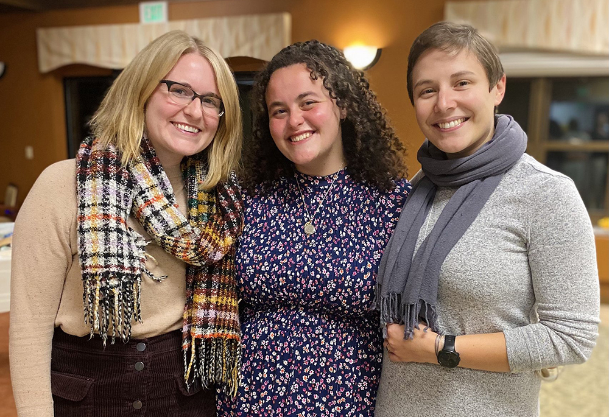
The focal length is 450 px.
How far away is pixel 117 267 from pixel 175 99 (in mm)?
435

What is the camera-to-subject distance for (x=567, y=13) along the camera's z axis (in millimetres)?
3141

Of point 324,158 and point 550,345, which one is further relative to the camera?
point 324,158

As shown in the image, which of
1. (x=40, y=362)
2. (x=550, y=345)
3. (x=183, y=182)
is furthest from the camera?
(x=183, y=182)

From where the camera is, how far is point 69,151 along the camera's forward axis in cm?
353

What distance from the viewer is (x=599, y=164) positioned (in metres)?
4.41

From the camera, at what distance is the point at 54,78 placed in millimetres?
3771

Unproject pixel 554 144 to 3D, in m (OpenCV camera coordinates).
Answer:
(2.48, -0.64, 4.45)

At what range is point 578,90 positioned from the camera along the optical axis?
4320 mm

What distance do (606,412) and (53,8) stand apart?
5011 mm

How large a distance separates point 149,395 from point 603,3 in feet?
12.2

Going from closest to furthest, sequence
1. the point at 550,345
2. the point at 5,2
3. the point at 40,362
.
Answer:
1. the point at 550,345
2. the point at 40,362
3. the point at 5,2

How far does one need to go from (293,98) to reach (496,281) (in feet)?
2.22

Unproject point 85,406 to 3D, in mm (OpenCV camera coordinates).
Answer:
(-551, 500, 1127)

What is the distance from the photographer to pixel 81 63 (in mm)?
3891

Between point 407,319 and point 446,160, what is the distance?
39 cm

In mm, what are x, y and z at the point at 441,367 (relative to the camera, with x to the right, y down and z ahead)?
(320, 371, 1045)

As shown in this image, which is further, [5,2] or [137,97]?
[5,2]

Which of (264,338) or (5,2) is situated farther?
(5,2)

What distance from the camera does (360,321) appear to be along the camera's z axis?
1201 millimetres

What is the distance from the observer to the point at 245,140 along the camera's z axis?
1423mm

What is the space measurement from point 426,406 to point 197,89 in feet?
3.18

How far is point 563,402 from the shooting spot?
2.70m
